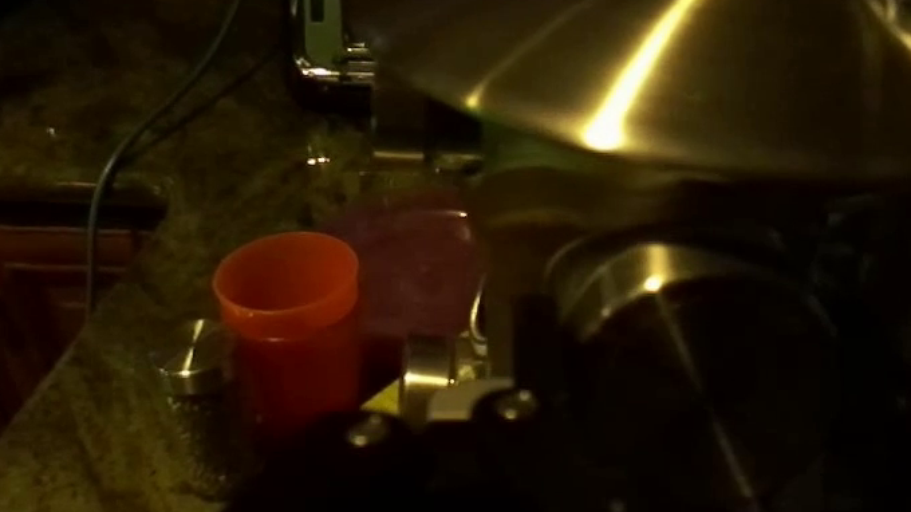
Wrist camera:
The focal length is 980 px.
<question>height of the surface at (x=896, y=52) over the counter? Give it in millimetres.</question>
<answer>about 339 mm</answer>
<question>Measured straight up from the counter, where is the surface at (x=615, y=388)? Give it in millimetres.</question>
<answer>about 300 mm</answer>
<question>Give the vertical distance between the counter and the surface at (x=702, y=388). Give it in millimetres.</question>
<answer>about 301 mm</answer>
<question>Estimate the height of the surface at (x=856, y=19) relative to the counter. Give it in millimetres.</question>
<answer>about 341 mm</answer>
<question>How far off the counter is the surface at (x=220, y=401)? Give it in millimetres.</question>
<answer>about 64 mm</answer>
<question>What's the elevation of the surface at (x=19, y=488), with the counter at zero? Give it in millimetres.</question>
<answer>about 0 mm</answer>
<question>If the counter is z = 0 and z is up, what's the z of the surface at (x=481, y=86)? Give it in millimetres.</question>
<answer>about 335 mm</answer>
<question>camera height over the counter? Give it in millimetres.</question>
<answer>about 400 mm</answer>
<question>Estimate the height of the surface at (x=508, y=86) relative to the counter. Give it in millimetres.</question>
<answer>about 335 mm</answer>
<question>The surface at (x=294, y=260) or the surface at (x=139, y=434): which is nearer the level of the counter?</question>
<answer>the surface at (x=139, y=434)</answer>
